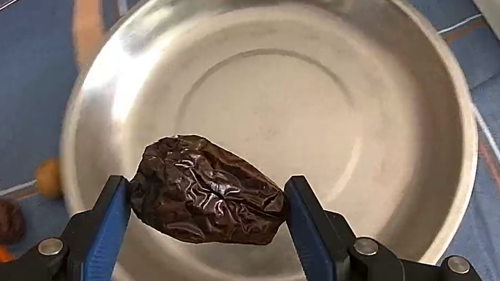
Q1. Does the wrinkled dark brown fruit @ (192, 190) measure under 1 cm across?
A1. No.

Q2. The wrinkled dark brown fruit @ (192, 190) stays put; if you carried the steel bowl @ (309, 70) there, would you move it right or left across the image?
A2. Left.

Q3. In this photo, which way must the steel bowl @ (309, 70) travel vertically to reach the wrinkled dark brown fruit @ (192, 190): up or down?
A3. Down.

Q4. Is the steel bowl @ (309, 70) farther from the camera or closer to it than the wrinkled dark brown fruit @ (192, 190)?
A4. Farther.

